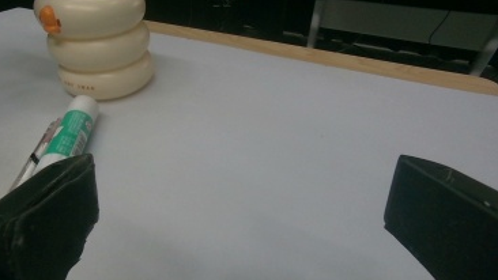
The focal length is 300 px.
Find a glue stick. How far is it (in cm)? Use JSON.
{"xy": [67, 143], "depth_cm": 22.3}
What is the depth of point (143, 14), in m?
0.289
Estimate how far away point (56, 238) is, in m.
0.065
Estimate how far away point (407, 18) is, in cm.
137.2
